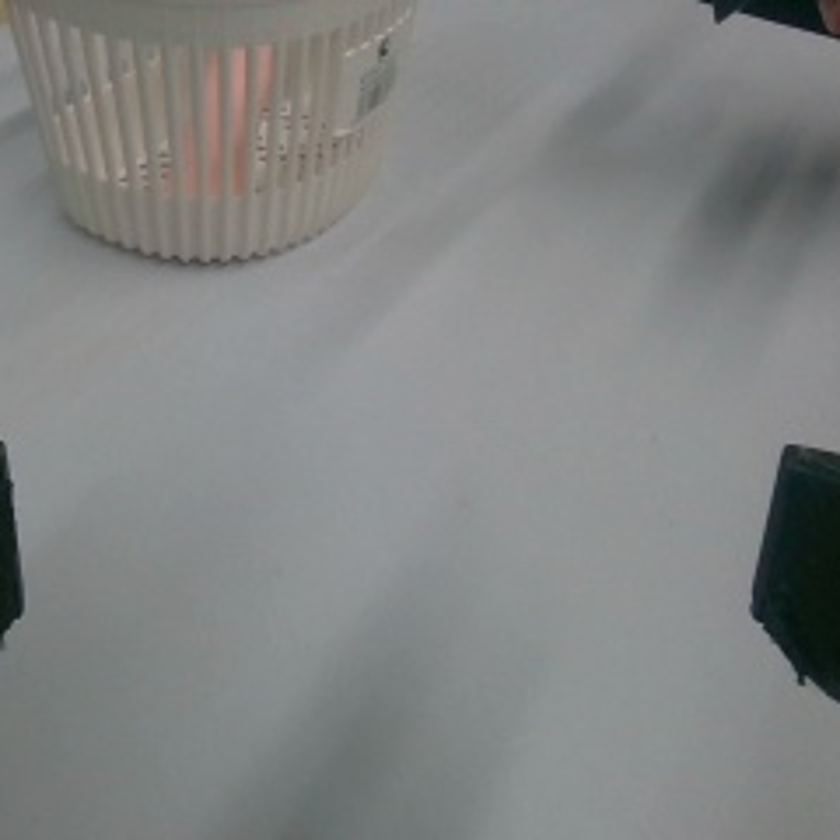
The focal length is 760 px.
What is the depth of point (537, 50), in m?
0.432
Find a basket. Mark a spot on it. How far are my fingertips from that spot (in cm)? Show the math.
Where the fingertips would meet: at (383, 470), depth ~ 11.4 cm
Basket: at (211, 117), depth ~ 23.6 cm
Ahead = object depth - fingertip depth = 23.6 - 11.4 = 12.2 cm
Right of the fingertips ~ -4.3 cm
Down from the fingertips ~ -10.2 cm
Straight-line distance = sqrt(ahead**2 + right**2 + down**2) = sqrt(12.2**2 + (-4.3)**2 + (-10.2)**2) = 16.5 cm
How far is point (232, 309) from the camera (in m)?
0.275
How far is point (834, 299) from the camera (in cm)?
30.7
